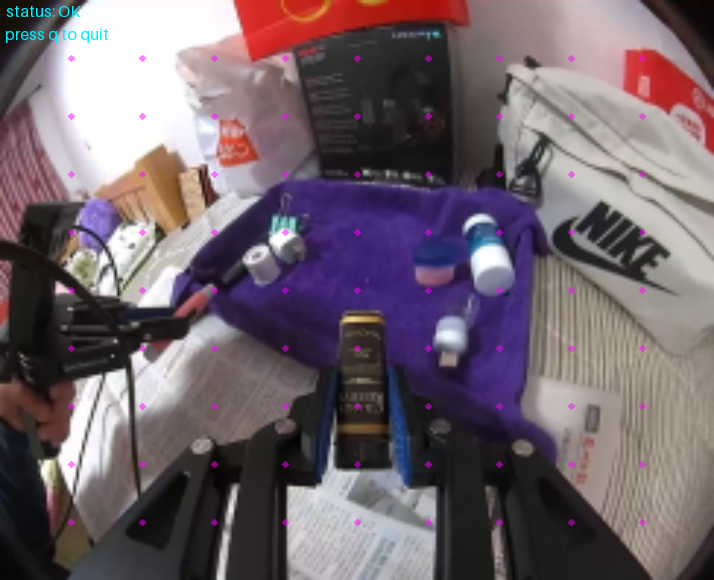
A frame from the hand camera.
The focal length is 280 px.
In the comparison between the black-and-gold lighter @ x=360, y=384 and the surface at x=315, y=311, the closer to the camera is the black-and-gold lighter @ x=360, y=384.
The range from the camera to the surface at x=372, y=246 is 281 mm.
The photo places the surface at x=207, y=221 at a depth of 421 mm.
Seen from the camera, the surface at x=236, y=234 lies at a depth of 313 mm.
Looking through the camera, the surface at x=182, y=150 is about 639 mm away.
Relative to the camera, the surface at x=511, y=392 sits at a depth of 130 mm.
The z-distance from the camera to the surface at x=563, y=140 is 165 mm.
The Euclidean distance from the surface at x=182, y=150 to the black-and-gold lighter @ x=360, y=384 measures 943 mm.
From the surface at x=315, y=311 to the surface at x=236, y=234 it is 168 mm.
